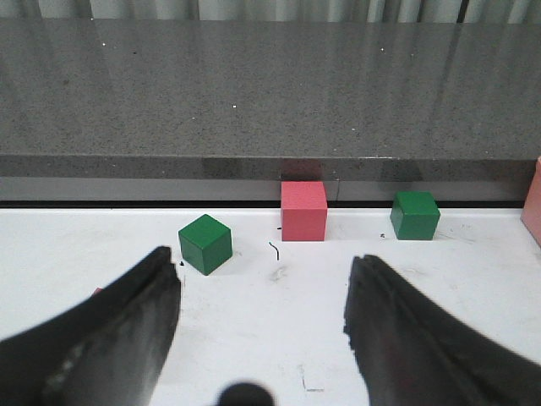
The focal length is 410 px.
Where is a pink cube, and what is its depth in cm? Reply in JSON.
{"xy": [303, 198], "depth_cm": 55.5}
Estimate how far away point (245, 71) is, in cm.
80.8
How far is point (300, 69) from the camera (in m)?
0.81
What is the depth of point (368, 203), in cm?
63.6
